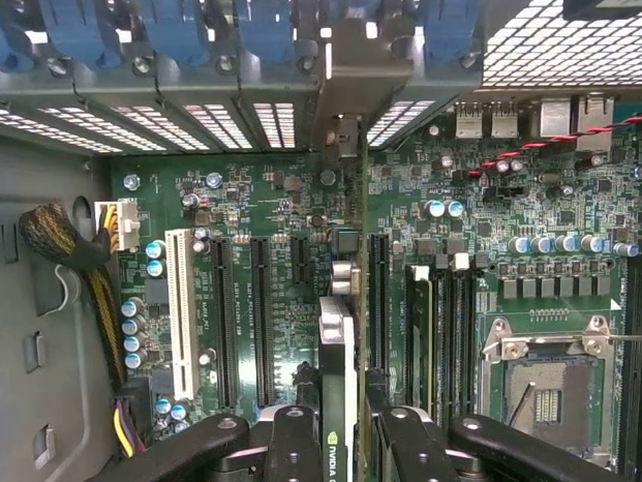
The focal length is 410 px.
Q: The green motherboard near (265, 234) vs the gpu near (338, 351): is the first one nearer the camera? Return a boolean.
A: false
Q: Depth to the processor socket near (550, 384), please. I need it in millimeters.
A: 226 mm
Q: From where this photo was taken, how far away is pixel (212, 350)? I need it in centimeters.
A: 21.5 cm
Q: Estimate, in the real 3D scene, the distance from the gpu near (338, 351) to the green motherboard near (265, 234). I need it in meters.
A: 0.096 m
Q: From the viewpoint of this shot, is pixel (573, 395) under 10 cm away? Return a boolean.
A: false
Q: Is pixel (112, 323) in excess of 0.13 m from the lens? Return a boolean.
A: true
